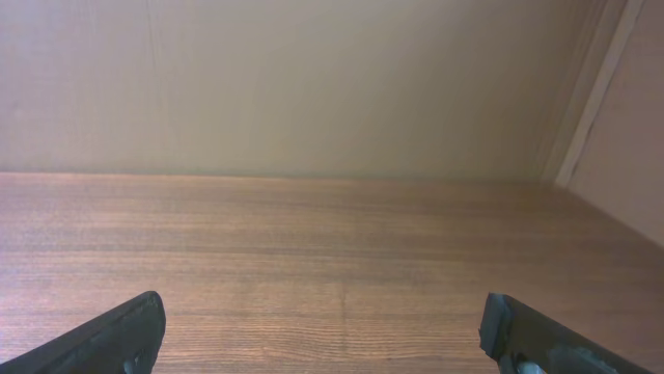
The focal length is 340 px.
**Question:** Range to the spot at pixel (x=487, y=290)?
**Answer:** 0.38 m, roughly.

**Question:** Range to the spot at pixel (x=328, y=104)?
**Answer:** 0.59 m, roughly.

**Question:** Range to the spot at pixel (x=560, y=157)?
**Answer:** 0.67 m, roughly.

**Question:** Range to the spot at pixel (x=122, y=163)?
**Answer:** 0.61 m, roughly.

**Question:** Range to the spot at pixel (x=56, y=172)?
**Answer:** 0.60 m, roughly.

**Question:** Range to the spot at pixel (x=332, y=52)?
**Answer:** 0.56 m, roughly.

